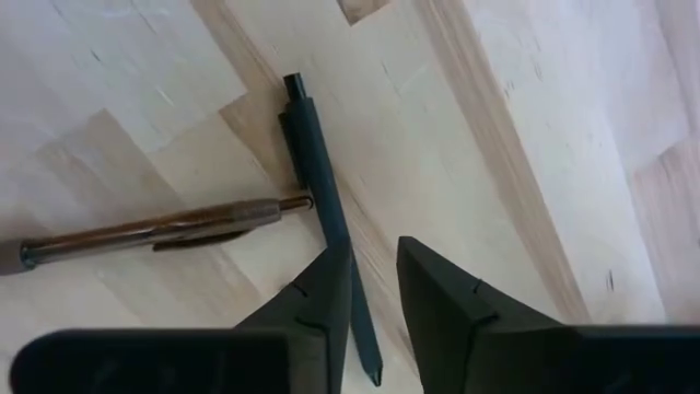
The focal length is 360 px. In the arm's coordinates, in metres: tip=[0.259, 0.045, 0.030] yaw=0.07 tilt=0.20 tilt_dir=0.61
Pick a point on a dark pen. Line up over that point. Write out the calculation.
Dark pen: pixel (327, 208)
Going straight down, the gripper lands at: (356, 212)
Offset right in the picture ≈ -0.013 m
Offset up in the picture ≈ 0.004 m
Picture right, in the arm's axes = (cos(yaw), sin(yaw)) = (cos(0.07), sin(0.07)) = (0.998, 0.070)
Picture up, in the arm's axes = (-sin(yaw), cos(yaw)) = (-0.070, 0.998)
Move = offset right * picture right + offset up * picture up = -0.013 * (0.998, 0.070) + 0.004 * (-0.070, 0.998) = (-0.013, 0.003) m
Target = tip + move = (0.259, 0.045) + (-0.013, 0.003) = (0.246, 0.048) m
Distance to move = sqrt((-0.013)^2 + 0.003^2) = 0.013 m
Lined up before the move (within 0.02 m)? 0.013 < 0.02, so yes
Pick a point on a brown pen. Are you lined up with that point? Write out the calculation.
Brown pen: pixel (153, 232)
Going straight down, the gripper lands at: (356, 212)
Offset right in the picture ≈ -0.077 m
Offset up in the picture ≈ -0.002 m
Picture right, in the arm's axes = (cos(yaw), sin(yaw)) = (cos(0.07), sin(0.07)) = (0.998, 0.070)
Picture up, in the arm's axes = (-sin(yaw), cos(yaw)) = (-0.070, 0.998)
Move = offset right * picture right + offset up * picture up = -0.077 * (0.998, 0.070) + (-0.002) * (-0.070, 0.998) = (-0.077, -0.007) m
Target = tip + move = (0.259, 0.045) + (-0.077, -0.007) = (0.182, 0.038) m
Distance to move = sqrt((-0.077)^2 + (-0.007)^2) = 0.077 m
Lined up (within 0.02 m)? 0.077 >= 0.02, so no
